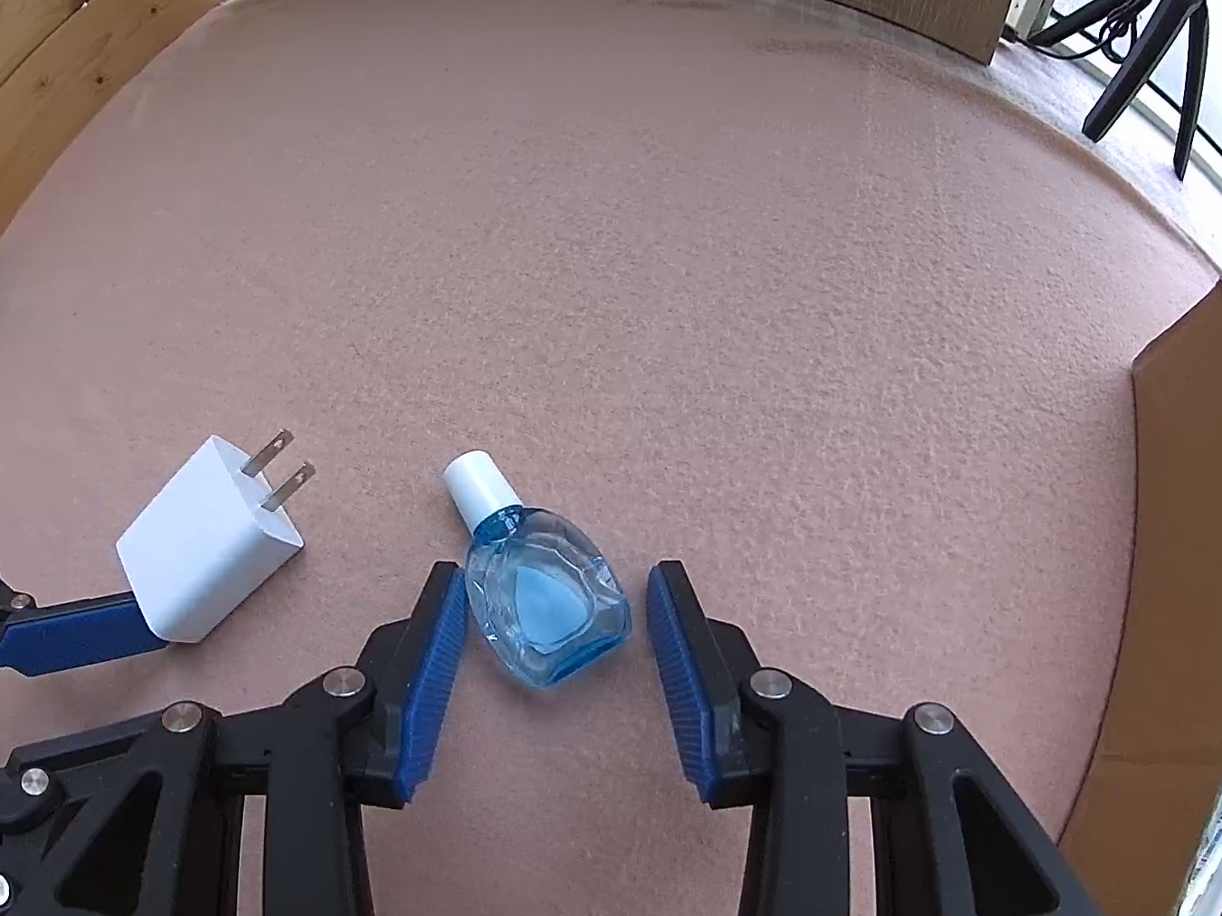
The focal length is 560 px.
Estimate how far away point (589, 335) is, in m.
0.15
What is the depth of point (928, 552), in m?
0.12
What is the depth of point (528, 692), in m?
0.12
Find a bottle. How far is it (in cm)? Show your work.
Pixel: (544, 595)
Edge pixels: (467, 594), (577, 528)
Span in the image = √((577 - 467)² + (594 - 528)²) = 128 px
Physical span ≈ 2.9 cm
Distance = focal length × physical span / span in the image = 560 × 2.9 / 128 = 12.7 cm
